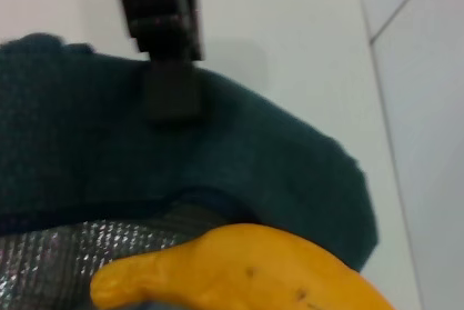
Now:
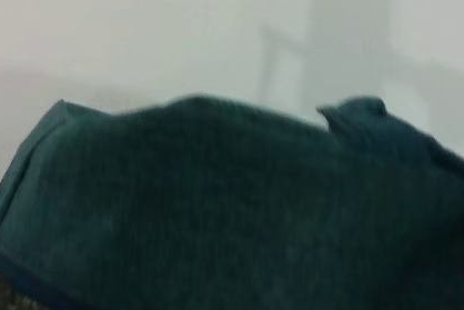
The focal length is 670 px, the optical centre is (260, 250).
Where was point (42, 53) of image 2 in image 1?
out of view
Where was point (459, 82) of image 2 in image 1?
[245, 46]
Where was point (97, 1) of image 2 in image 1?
out of view
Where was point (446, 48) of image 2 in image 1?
[224, 20]
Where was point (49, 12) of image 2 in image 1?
out of view
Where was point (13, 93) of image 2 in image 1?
out of view
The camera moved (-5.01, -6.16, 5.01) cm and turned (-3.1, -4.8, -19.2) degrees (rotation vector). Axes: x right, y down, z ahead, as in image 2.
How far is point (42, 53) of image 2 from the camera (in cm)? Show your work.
Same point in image 1: out of view, so can't triangulate
Depth by eye ≈ 35.4 cm
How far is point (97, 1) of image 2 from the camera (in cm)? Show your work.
Same point in image 1: out of view, so can't triangulate
Depth by eye ≈ 37.6 cm
